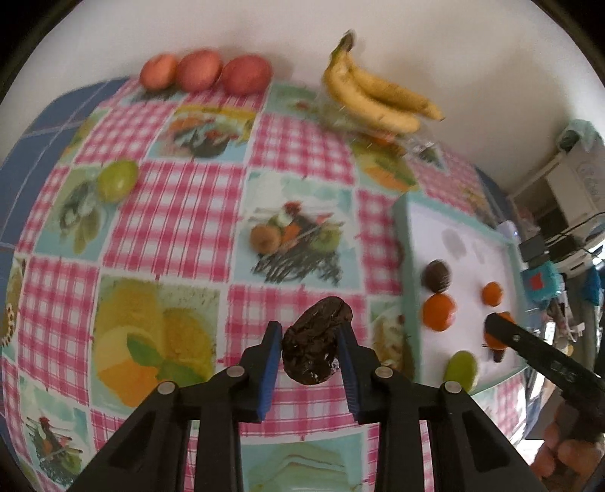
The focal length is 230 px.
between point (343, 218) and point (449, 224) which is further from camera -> Looks like point (449, 224).
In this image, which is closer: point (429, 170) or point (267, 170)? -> That's point (267, 170).
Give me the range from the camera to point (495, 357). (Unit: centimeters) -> The camera is 22.8 cm from point (495, 357).
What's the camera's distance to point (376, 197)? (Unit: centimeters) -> Estimated at 26.0 cm.
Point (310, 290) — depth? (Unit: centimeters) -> That's 19.9 cm.
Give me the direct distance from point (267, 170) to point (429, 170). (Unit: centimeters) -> Roughly 29.3 cm in a straight line.
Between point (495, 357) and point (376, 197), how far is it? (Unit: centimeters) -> About 28.2 cm, straight-line.
